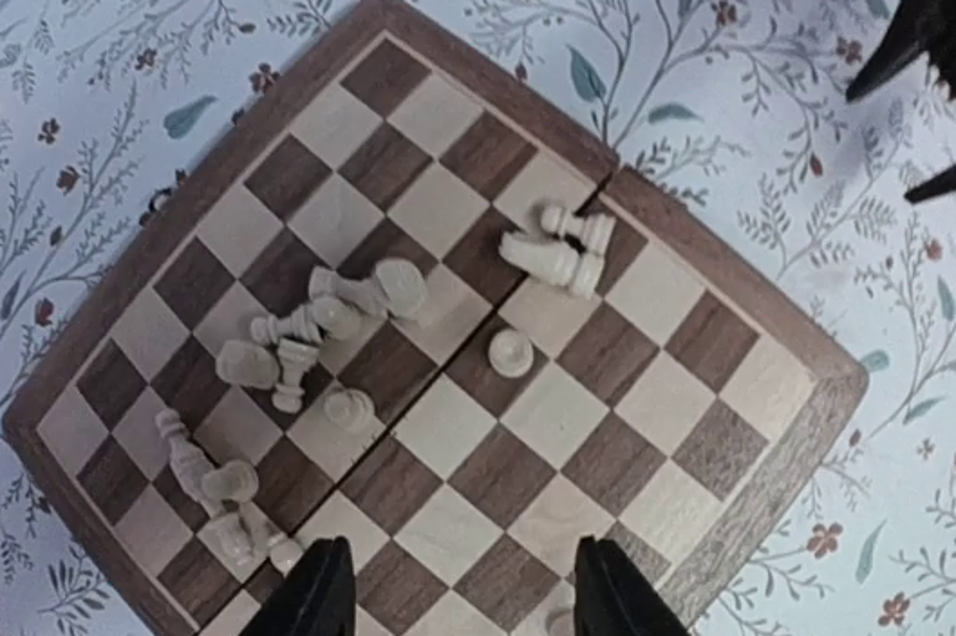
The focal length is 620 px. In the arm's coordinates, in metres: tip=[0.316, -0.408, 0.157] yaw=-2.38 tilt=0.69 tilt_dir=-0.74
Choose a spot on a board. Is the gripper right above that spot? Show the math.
Board: pixel (682, 400)
Where the gripper would land: (486, 478)
Offset right in the picture ≈ 0.075 m
Offset up in the picture ≈ 0.027 m
Picture right, in the arm's axes = (cos(yaw), sin(yaw)) = (cos(-2.38), sin(-2.38)) = (-0.724, -0.690)
Picture up, in the arm's axes = (-sin(yaw), cos(yaw)) = (0.690, -0.724)
Move = offset right · picture right + offset up · picture up = 0.075 · (-0.724, -0.690) + 0.027 · (0.690, -0.724) = (-0.036, -0.071) m
Goal = tip + move = (0.316, -0.408) + (-0.036, -0.071) = (0.280, -0.479) m
Length of the move = √((-0.036)² + (-0.071)²) = 0.080 m
Lined up (within 0.02 m)? 0.080 ≥ 0.02, so no
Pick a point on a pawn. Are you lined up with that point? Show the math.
Pawn: pixel (559, 223)
Where the gripper would land: (486, 478)
Offset right in the picture ≈ 0.028 m
Offset up in the picture ≈ 0.095 m
Picture right, in the arm's axes = (cos(yaw), sin(yaw)) = (cos(-2.38), sin(-2.38)) = (-0.724, -0.690)
Picture up, in the arm's axes = (-sin(yaw), cos(yaw)) = (0.690, -0.724)
Move = offset right · picture right + offset up · picture up = 0.028 · (-0.724, -0.690) + 0.095 · (0.690, -0.724) = (0.045, -0.088) m
Goal = tip + move = (0.316, -0.408) + (0.045, -0.088) = (0.361, -0.496) m
Length of the move = √(0.045² + (-0.088)²) = 0.099 m
Lined up (within 0.02 m)? 0.099 ≥ 0.02, so no
